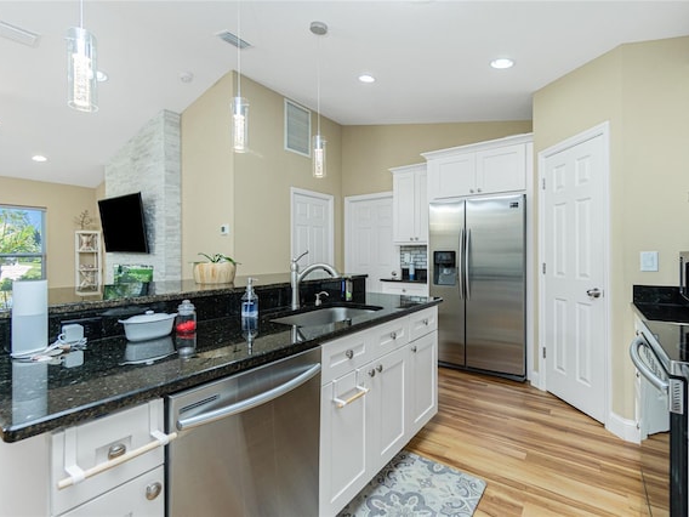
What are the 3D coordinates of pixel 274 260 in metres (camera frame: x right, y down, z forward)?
(-0.82, 0.02, 4.29)

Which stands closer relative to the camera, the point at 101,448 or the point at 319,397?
the point at 101,448

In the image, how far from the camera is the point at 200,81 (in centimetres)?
405

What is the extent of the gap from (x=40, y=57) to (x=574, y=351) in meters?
5.50

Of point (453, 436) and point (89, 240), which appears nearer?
point (453, 436)

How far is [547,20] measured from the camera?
2.42m

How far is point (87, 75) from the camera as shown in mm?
1410

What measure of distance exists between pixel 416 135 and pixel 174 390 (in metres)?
4.62

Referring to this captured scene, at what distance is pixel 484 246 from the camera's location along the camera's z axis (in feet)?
12.1

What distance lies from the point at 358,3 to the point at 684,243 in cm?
261

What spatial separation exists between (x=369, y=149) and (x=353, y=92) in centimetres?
129

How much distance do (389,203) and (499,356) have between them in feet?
7.90

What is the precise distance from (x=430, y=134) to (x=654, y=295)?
123 inches

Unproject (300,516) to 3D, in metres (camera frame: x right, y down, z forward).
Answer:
(-0.17, 0.98, 1.40)

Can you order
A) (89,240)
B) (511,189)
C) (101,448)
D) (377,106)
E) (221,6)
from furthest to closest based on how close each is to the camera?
(89,240) > (377,106) > (511,189) > (221,6) > (101,448)

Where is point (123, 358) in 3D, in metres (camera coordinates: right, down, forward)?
(-0.72, 0.32, 1.17)

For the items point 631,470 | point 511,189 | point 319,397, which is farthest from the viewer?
point 511,189

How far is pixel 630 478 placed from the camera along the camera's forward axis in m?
2.10

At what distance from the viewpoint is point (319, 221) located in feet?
16.5

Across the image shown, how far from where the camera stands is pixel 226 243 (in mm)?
3930

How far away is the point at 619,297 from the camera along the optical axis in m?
2.59

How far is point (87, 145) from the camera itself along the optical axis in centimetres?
515

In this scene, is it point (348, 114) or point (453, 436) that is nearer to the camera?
point (453, 436)
